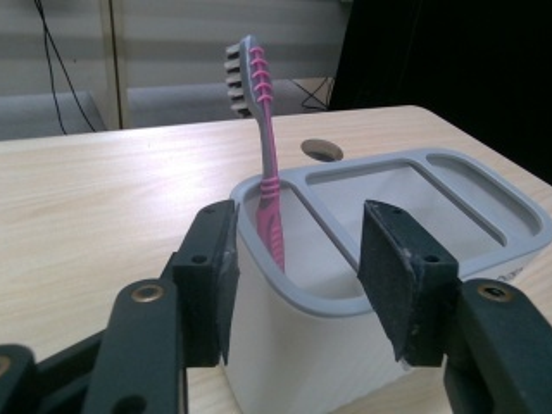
[request] Give me the depth of the spot at [173, 116].
[reply] 165.4cm.
[request] Give me the depth of the spot at [480, 87].
[reply] 110.9cm.
[request] Give me the depth of the spot at [197, 21].
[reply] 135.9cm.
[request] Give me the depth of the spot at [437, 150].
[reply] 21.6cm.
[request] Give me the depth of the spot at [402, 138].
[reply] 49.0cm.
[request] Give me the depth of the spot at [313, 221].
[reply] 17.2cm.
[request] What's the depth to the spot at [370, 209]?
[reply] 9.6cm.
[request] Tell me how far it is between the spot at [402, 138] and the spot at [437, 150].
[reply] 28.9cm.
